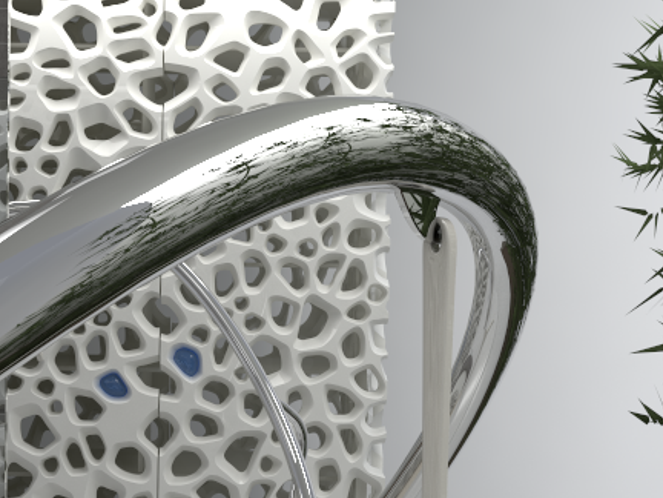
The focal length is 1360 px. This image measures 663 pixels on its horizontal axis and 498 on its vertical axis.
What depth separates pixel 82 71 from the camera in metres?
5.90

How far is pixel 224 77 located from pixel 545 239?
120 inches

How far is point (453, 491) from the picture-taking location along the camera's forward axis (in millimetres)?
8276

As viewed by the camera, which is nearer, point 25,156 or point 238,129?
point 238,129

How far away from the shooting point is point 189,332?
593 centimetres

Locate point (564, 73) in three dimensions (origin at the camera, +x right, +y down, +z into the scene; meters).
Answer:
(1.39, -1.05, 8.35)

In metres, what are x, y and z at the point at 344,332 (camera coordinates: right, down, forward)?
(0.06, 0.37, 5.96)

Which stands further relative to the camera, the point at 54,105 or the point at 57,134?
the point at 57,134

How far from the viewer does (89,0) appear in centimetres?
589

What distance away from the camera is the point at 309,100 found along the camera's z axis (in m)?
0.78

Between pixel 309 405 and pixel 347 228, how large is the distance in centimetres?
79

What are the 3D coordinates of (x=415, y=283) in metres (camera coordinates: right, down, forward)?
(0.50, 0.21, 8.27)

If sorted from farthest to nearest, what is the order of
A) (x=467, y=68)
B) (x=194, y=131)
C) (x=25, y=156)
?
(x=467, y=68), (x=25, y=156), (x=194, y=131)

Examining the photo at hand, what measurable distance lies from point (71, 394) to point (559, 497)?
362 cm

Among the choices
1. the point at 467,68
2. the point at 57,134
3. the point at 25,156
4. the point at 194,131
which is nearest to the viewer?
the point at 194,131

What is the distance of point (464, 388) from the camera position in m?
1.61

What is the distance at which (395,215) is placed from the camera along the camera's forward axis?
8262 millimetres

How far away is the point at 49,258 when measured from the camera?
1.95ft

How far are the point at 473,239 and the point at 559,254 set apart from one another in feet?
23.9

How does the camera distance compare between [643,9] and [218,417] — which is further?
[643,9]

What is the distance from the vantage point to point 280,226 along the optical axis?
594cm

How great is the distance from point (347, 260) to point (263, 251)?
371mm

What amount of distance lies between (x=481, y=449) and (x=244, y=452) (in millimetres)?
1970
